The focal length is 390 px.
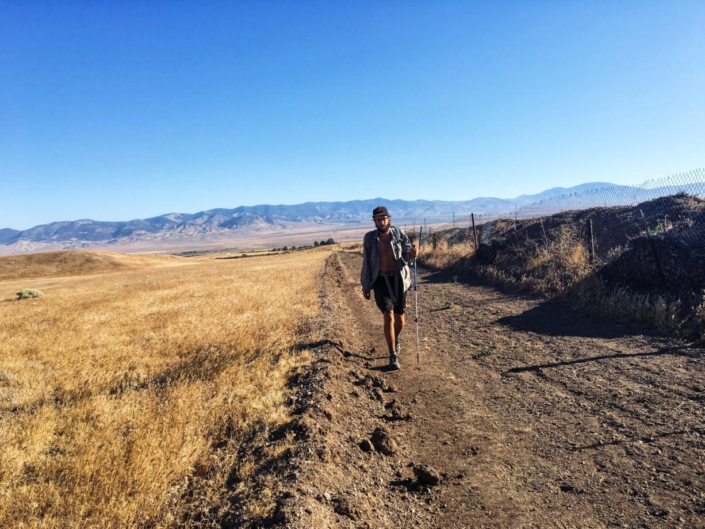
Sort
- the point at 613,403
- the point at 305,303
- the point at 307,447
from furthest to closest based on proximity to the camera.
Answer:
1. the point at 305,303
2. the point at 613,403
3. the point at 307,447

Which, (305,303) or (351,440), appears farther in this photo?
(305,303)

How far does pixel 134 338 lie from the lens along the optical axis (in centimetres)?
777

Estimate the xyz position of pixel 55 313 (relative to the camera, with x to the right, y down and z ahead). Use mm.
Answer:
(-9145, 1496, 11859)

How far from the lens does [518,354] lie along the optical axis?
20.4 feet

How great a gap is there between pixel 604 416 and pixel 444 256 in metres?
15.8

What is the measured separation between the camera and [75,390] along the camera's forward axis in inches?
195

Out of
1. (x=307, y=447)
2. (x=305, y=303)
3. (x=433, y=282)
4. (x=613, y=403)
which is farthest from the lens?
(x=433, y=282)

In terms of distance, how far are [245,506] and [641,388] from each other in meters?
4.54

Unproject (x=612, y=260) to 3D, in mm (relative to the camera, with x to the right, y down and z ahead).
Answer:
(6297, -90, 9320)

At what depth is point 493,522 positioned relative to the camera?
8.93 ft

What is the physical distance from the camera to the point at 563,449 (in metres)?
3.51

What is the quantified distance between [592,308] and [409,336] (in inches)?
157

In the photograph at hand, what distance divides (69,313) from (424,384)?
1138cm

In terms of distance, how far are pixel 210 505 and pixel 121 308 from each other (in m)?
11.5

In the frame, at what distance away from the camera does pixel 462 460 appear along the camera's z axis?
351 centimetres

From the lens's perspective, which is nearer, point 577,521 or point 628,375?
point 577,521

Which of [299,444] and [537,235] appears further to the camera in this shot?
[537,235]

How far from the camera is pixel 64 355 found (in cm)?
676

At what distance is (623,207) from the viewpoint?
15742 millimetres

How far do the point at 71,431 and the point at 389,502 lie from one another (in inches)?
120

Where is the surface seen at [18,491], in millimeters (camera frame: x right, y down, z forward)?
(-2321, 1577, 2678)

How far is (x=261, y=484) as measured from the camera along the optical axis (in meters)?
2.90
